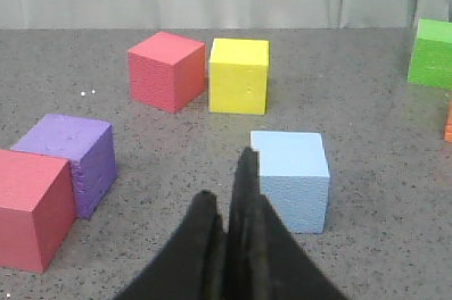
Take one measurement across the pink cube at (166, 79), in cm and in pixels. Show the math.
Physical size ≈ 8.9 cm
Opposite edges: (166, 33), (166, 110)
Size in the image = 110 − 33 = 77 px
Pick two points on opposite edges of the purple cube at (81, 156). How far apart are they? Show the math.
Physical size ≈ 8.1 cm
Opposite edges: (43, 118), (110, 186)
Size in the image = √((110 − 43)² + (186 − 118)²) = 95 px
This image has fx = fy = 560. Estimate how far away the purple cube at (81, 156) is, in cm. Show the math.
Distance from the camera = focal length × physical size / size in the image = 560 × 8.1 / 95 = 47.7 cm
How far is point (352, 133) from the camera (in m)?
0.575
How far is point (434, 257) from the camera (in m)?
0.432
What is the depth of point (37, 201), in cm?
38.4
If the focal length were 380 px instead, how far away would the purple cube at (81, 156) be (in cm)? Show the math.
Distance from the camera = focal length × physical size / size in the image = 380 × 8.1 / 95 = 32.4 cm
